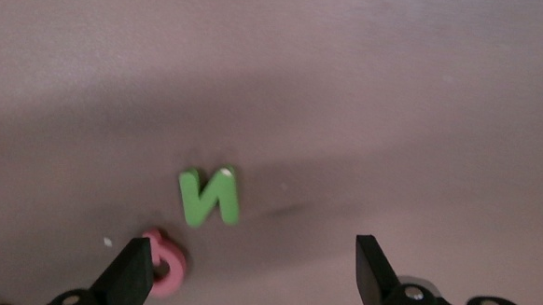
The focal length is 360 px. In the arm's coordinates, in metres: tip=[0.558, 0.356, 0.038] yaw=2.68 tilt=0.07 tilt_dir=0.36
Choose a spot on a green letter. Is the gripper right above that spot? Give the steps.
Green letter: at (220, 190)
Where the gripper would land: (261, 205)
Error right in the picture ≈ -0.021 m
Error up in the picture ≈ 0.012 m
Picture right, in the arm's axes = (cos(yaw), sin(yaw)) = (cos(2.68), sin(2.68)) = (-0.895, 0.445)
Picture up, in the arm's axes = (-sin(yaw), cos(yaw)) = (-0.445, -0.895)
Move = error right × picture right + error up × picture up = -0.021 × (-0.895, 0.445) + 0.012 × (-0.445, -0.895) = (0.013, -0.020) m
New position = tip + move = (0.558, 0.356) + (0.013, -0.020) = (0.571, 0.336) m
Length of the move = √(0.013² + (-0.020)²) = 0.024 m
Lined up (within 0.02 m)? 0.024 ≥ 0.02, so no
